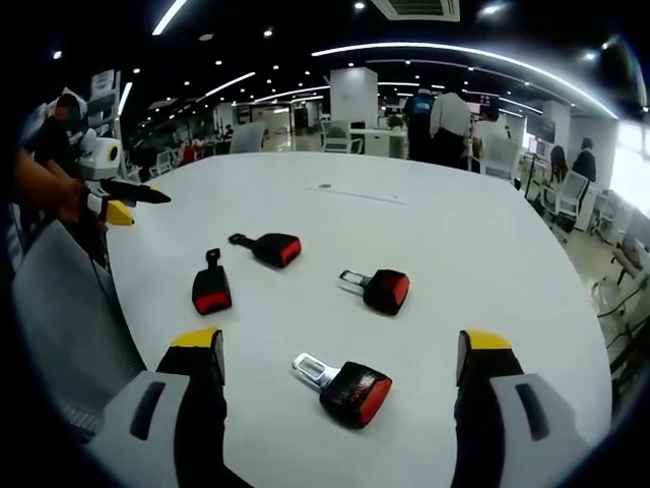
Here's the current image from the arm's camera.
Between the surface at (396, 302) and the surface at (376, 120), the distance is 5.9 metres.
The surface at (152, 294) and the surface at (330, 60) sit about 6.4 metres from each other.
Taking depth into account, the surface at (302, 390) and the surface at (356, 61) are 6.5 metres apart.
Of the surface at (396, 302) and the surface at (356, 61), the one sitting further away is the surface at (356, 61).
